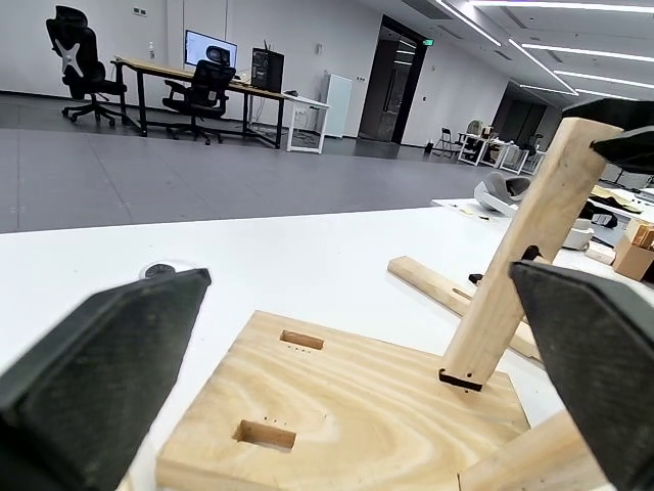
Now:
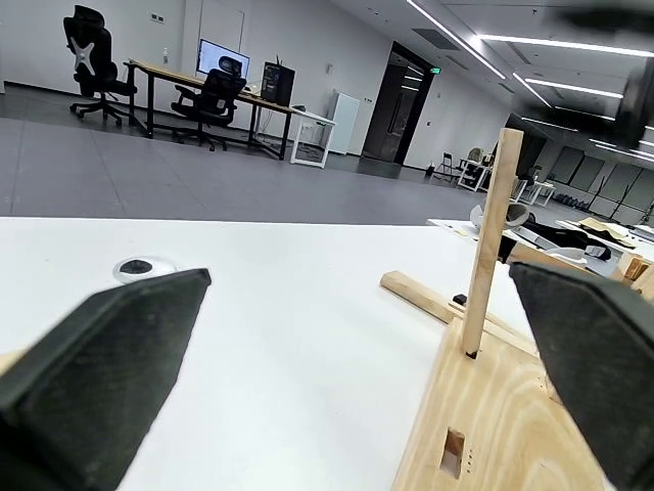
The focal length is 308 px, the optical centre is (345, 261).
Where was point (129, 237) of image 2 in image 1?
[144, 244]
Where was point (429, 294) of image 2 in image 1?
[433, 279]
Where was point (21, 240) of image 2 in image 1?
[44, 255]
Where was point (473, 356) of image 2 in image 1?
moved
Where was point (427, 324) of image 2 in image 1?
[437, 306]
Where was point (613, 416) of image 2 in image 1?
on the gripper
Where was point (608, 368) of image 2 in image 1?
on the gripper
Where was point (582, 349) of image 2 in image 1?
on the gripper
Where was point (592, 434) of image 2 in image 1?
on the gripper
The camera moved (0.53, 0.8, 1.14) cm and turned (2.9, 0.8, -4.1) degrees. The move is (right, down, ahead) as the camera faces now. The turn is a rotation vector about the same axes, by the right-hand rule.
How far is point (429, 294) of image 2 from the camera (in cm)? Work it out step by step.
Match in image 1: (433, 279)
Lens distortion: small
Without the rotation = (433, 279) rotated by (-2.9, -0.8, 4.1) degrees = (427, 301)
Shift in y = 301 - 294 = 7 px, too small to triangulate
Depth by eye ≈ 44.2 cm
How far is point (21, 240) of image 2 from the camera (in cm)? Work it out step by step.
Match in image 1: (44, 255)
Lens distortion: small
Without the rotation = (44, 255) rotated by (-2.9, -0.8, 4.1) degrees = (37, 249)
Shift in x = 37 - 21 = 16 px
Pixels from centre = 37 - 345 = -308 px
Depth = (focal length * move right - pixels from centre * move ahead) / shift = (308 * 0.53 - (-308) * 1.14) / 16 = (163.24 - (-351.12)) / 16 = 514.36 / 16 = 32.1 cm
